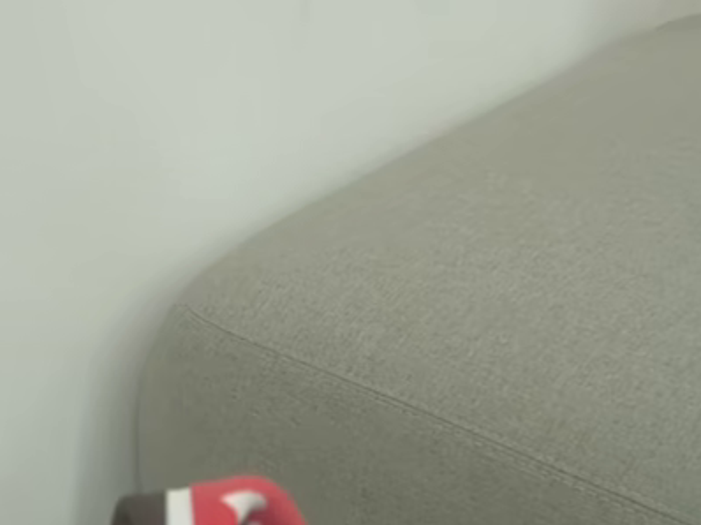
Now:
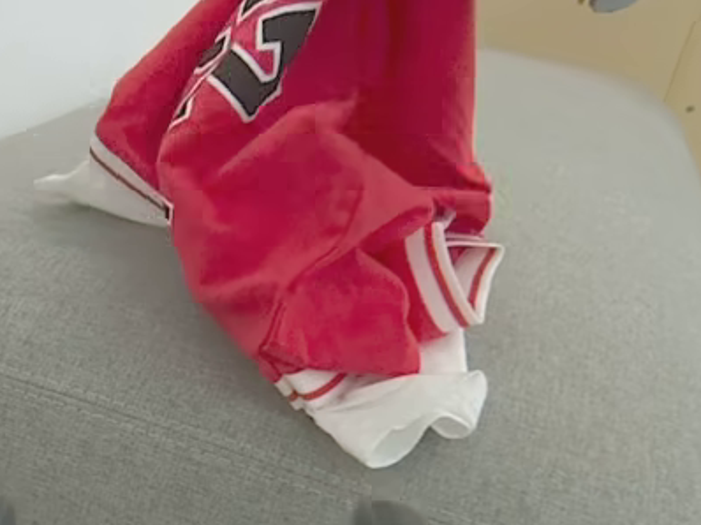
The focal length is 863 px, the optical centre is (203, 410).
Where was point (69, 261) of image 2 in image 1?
[408, 295]
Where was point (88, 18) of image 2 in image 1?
[446, 58]
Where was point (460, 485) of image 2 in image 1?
out of view
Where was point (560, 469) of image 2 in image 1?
out of view
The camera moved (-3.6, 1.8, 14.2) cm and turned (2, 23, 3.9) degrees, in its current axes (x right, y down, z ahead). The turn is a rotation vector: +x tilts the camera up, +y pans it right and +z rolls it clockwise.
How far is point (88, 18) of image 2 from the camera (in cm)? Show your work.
Same point in image 1: (446, 58)
Lens distortion: small
Without the rotation = (446, 58) rotated by (-2, -23, -3.9) degrees = (70, 98)
Disparity in y = 98 - 18 = 80 px
Pixels from centre = 98 - 410 = -312 px
Depth = (focal length * move down - pixels from centre * move ahead) / disparity = (863 * 1.8 - (-312) * 14.2) / 80 = (1553.4 - (-4430.4)) / 80 = 5983.8 / 80 = 74.8 cm
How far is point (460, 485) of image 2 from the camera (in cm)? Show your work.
Same point in image 1: out of view, so can't triangulate
Depth by eye ≈ 33.4 cm
